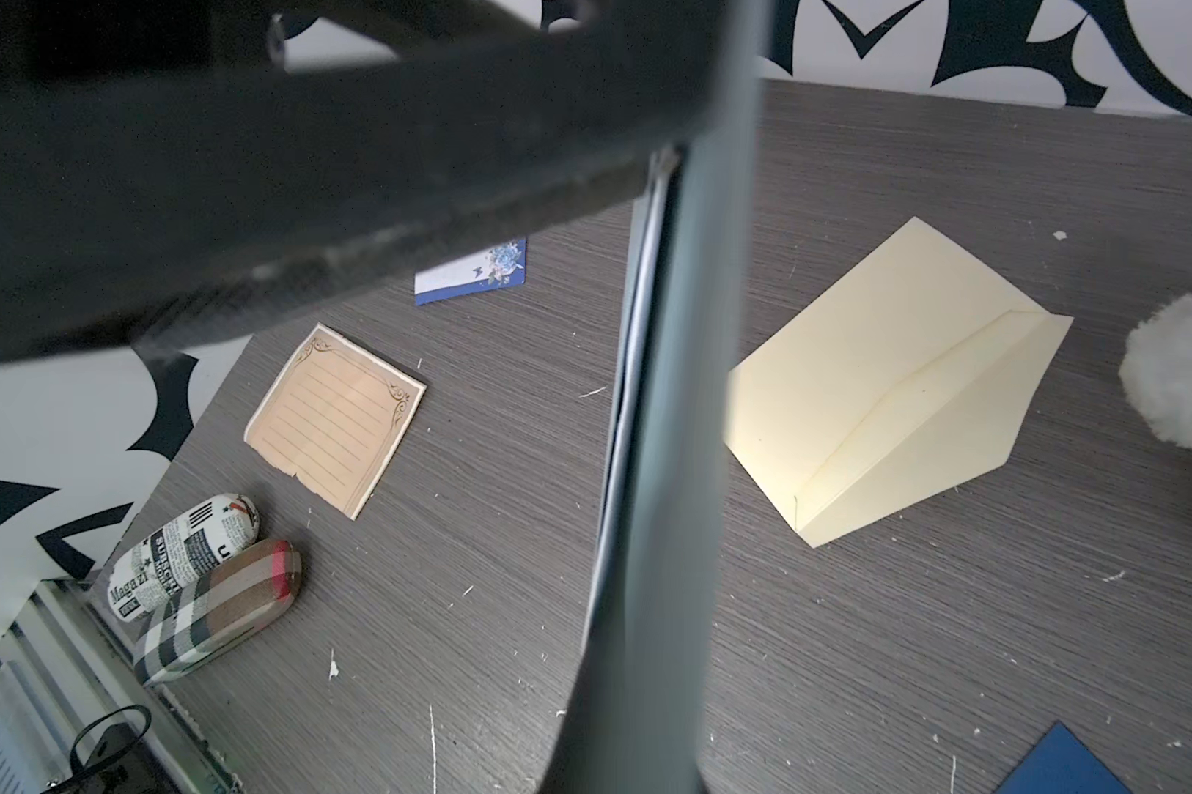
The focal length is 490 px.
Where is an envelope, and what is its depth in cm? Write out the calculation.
Location: (881, 398)
Edge pixels: (769, 499), (1017, 290)
Size in pixels = sqrt((1017 - 769)**2 + (499 - 290)**2) = 324 px
Physical size ~ 21.7 cm
Distance from the camera = focal length * physical size / size in pixels = 490 * 21.7 / 324 = 32.8 cm
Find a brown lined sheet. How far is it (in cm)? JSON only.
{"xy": [329, 423], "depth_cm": 47.8}
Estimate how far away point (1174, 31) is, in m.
0.33
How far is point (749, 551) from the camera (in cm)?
33.1
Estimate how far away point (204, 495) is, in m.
0.49
